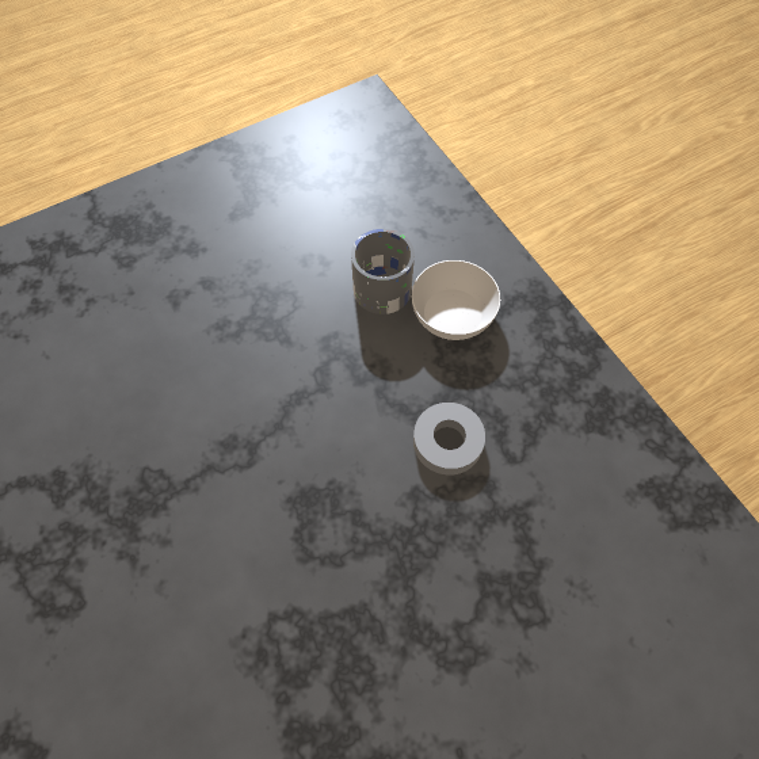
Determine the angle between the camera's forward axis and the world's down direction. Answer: ~27 degrees.
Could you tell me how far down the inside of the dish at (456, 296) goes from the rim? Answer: ~3.3cm.
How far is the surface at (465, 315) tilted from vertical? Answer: ~90 degrees.
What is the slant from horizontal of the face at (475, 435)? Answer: ~0 degrees.
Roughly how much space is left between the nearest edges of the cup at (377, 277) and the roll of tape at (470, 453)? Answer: ~12.7cm.
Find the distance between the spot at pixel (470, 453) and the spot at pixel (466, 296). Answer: ~19.4cm.
